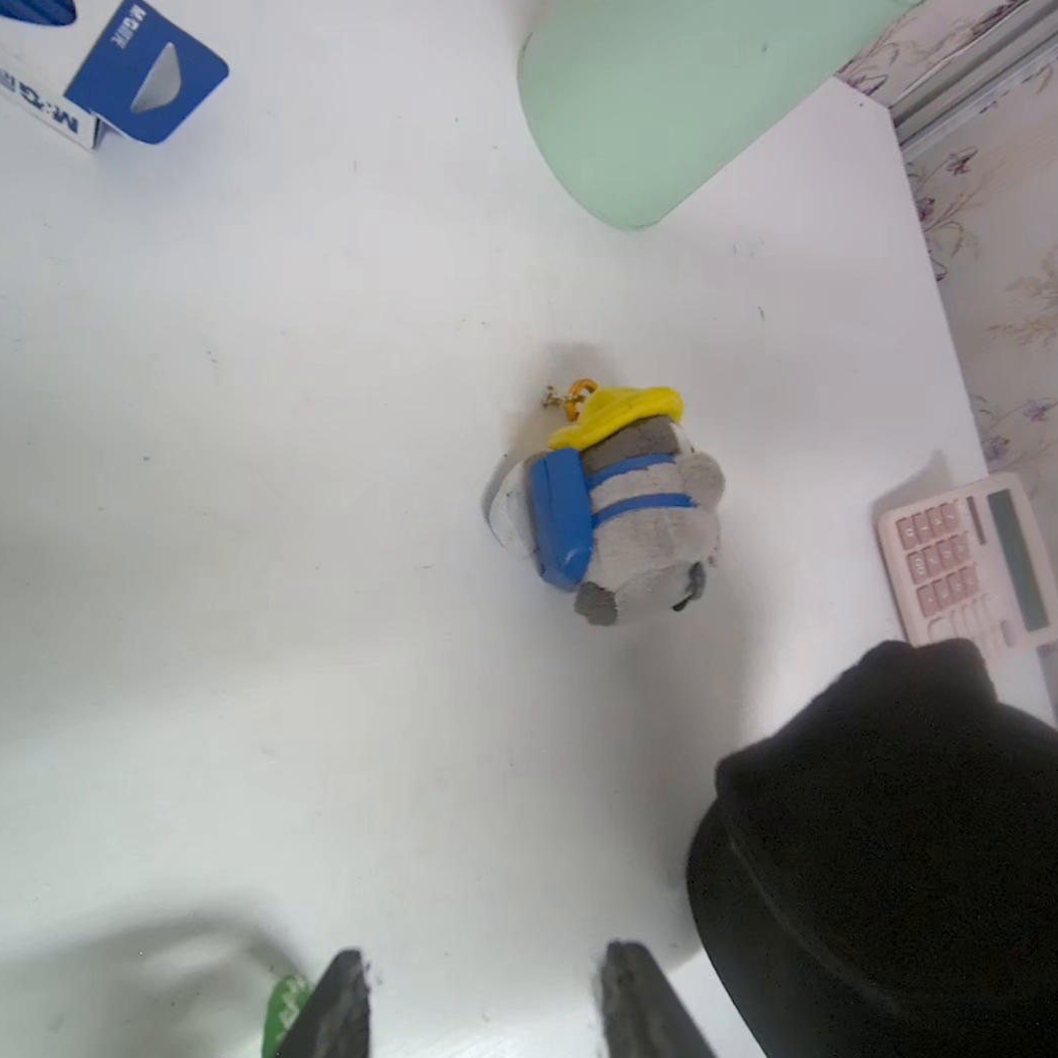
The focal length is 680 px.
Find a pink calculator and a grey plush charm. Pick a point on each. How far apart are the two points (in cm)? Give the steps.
Pink calculator: at (974, 564), depth ~ 46.6 cm
Grey plush charm: at (629, 523), depth ~ 23.8 cm
Gap across the image ~ 28.4 cm
Depth gap = 46.6 - 23.8 = 22.8 cm
Total distance = sqrt(gap across the image**2 + depth gap**2) = sqrt(28.4**2 + 22.8**2) = 36.4 cm
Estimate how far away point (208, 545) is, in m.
0.203
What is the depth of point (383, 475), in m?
0.241
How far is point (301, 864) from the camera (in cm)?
20.2
